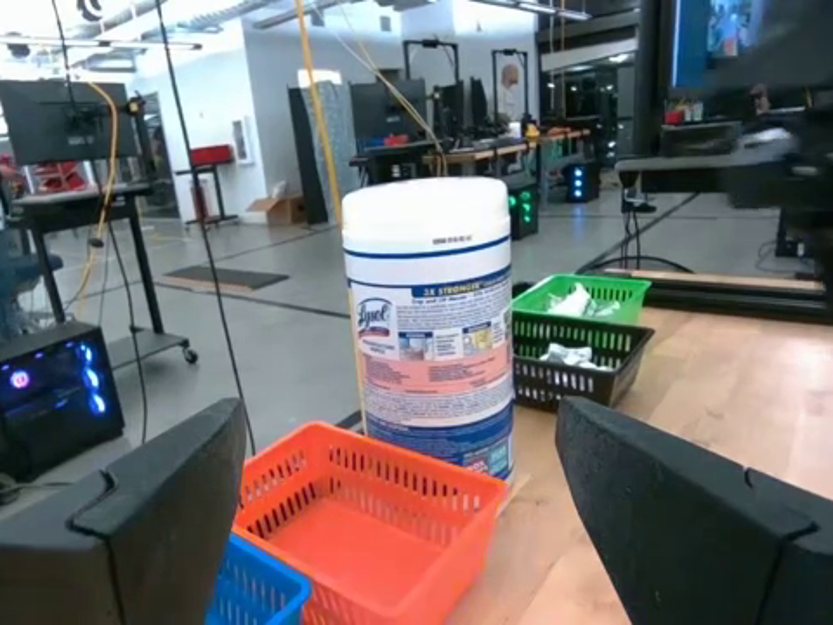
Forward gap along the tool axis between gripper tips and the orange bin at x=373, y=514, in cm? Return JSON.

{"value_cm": 21.2}

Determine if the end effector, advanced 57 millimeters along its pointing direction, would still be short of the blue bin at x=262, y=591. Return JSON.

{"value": true}

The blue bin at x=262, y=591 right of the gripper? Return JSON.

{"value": false}

